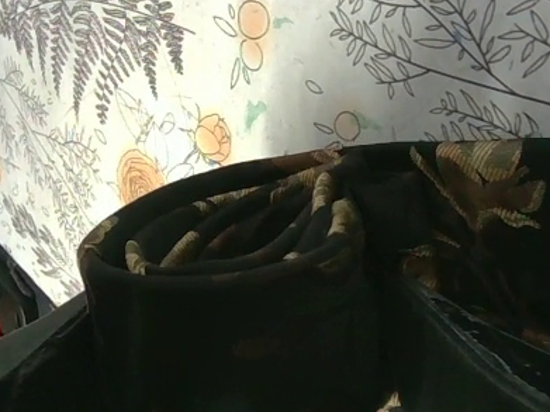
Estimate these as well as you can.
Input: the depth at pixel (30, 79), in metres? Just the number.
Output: 0.293
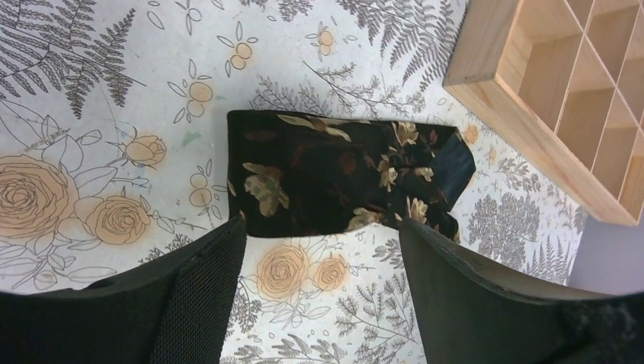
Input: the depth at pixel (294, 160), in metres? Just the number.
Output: 0.161
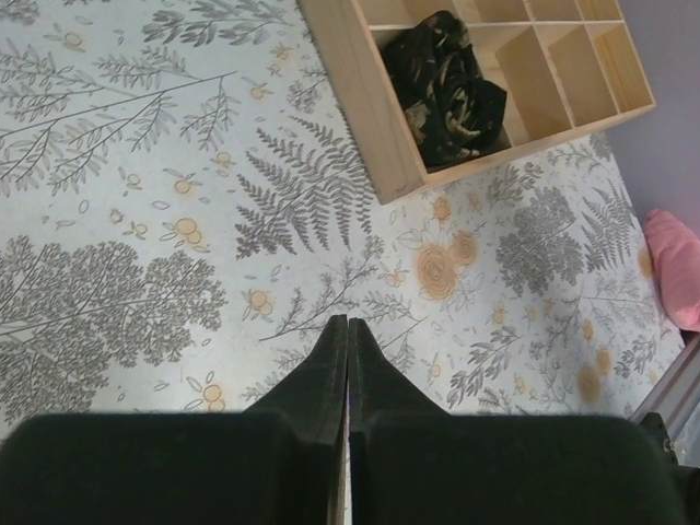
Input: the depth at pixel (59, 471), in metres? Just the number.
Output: 0.031
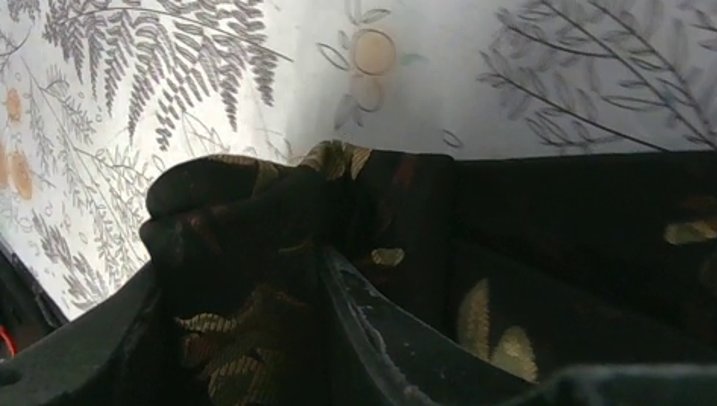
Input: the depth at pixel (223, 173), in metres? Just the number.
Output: 0.123
